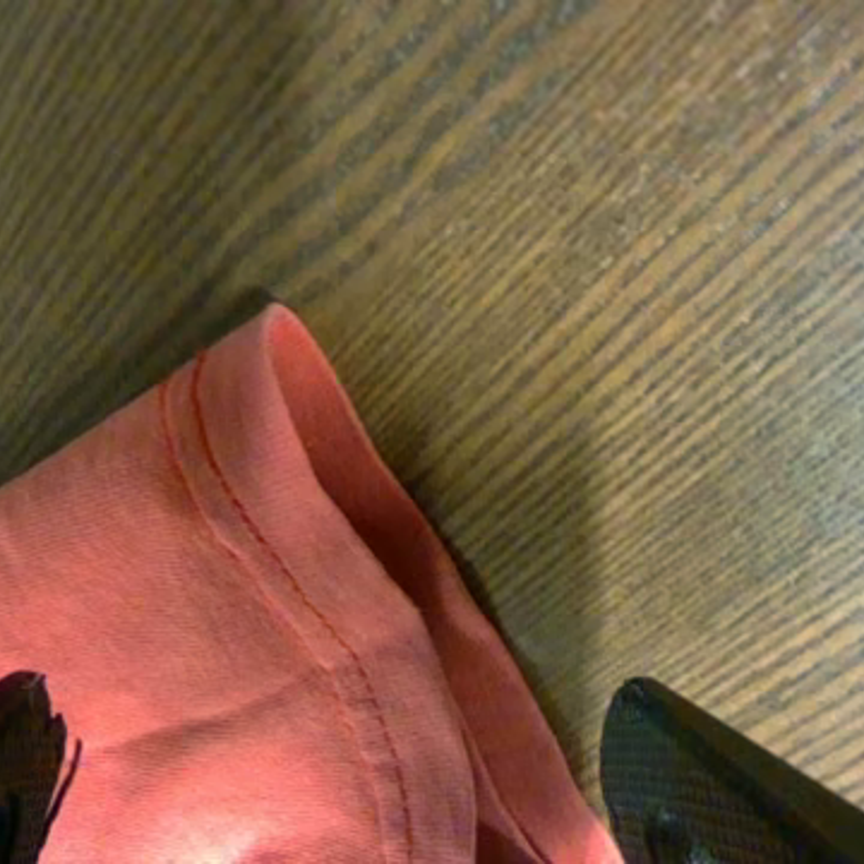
To face the fabric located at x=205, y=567 head-on, the hand should translate 1.8 centimeters left and 0.5 centimeters up.
Projected onto the approach axis, the distance from the fingertips to the fabric comes to 2.4 centimeters.
